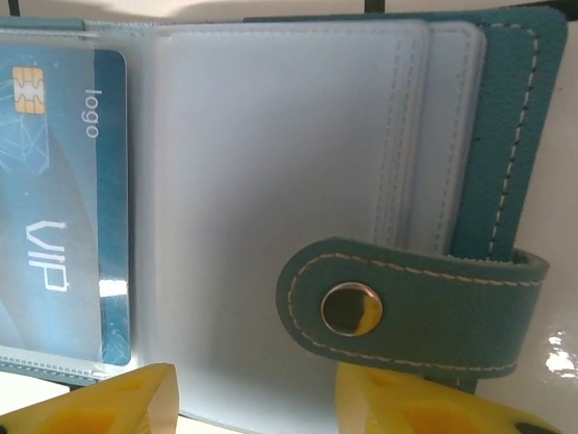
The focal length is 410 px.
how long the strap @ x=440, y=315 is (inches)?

1.7 in.

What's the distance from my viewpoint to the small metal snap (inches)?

2.7 in.

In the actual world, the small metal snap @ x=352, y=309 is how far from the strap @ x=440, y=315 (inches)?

0.6 in.

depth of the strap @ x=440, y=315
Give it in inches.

2.7 in.

